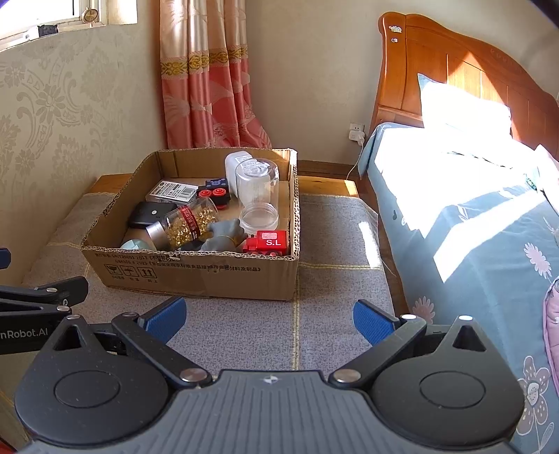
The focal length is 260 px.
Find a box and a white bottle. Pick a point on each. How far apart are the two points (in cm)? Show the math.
Box: pixel (227, 275), depth ≈ 26.1 cm
White bottle: pixel (236, 158), depth ≈ 38.3 cm
Difference across the image ≈ 16.0 cm
Depth difference = 38.3 - 26.1 = 12.2 cm
Straight-line distance = sqrt(difference across the image^2 + depth difference^2) = sqrt(16.0^2 + 12.2^2) = 20.1 cm
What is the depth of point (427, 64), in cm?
90.0
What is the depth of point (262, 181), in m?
0.36
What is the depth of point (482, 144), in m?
0.94
